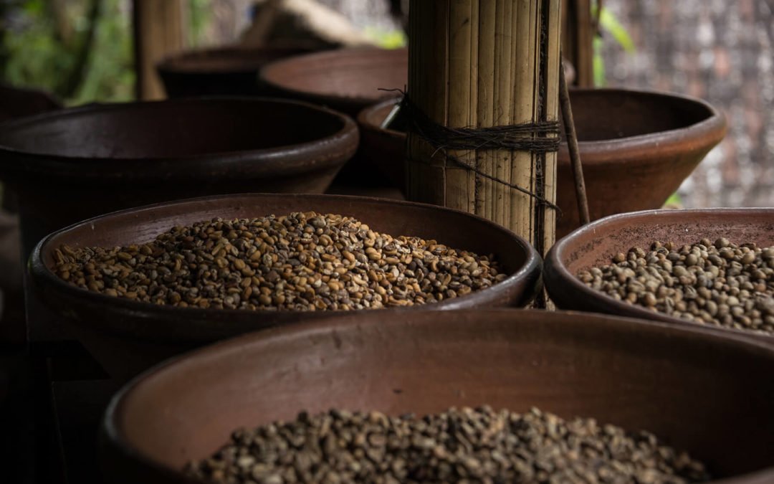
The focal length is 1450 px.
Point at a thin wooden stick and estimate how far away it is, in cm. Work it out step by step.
Location: (572, 148)
Edges: (560, 69), (585, 224)
Apparent span = √((585 - 560)² + (224 - 69)²) = 157 px
Actual span ≈ 11.9 cm
Distance from the camera = focal length · actual span / apparent span = 1450 · 11.9 / 157 = 109.9 cm
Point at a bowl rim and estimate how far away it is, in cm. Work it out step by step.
Location: (237, 313)
Edges: (31, 274), (539, 259)
Apparent span = √((539 - 31)² + (274 - 259)²) = 508 px
Actual span ≈ 31.8 cm
Distance from the camera = focal length · actual span / apparent span = 1450 · 31.8 / 508 = 90.8 cm
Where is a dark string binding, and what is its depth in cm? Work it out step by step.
Location: (483, 140)
Edges: (380, 89), (555, 151)
Apparent span = √((555 - 380)² + (151 - 89)²) = 186 px
Actual span ≈ 13.6 cm
Distance from the camera = focal length · actual span / apparent span = 1450 · 13.6 / 186 = 106.0 cm
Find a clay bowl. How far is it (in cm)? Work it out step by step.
Location: (189, 330)
Edges: (46, 299), (533, 249)
Apparent span = √((533 - 46)² + (299 - 249)²) = 490 px
Actual span ≈ 31.6 cm
Distance from the camera = focal length · actual span / apparent span = 1450 · 31.6 / 490 = 93.5 cm
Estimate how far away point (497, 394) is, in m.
0.871
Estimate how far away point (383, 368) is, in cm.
86.5
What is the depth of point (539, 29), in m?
1.044
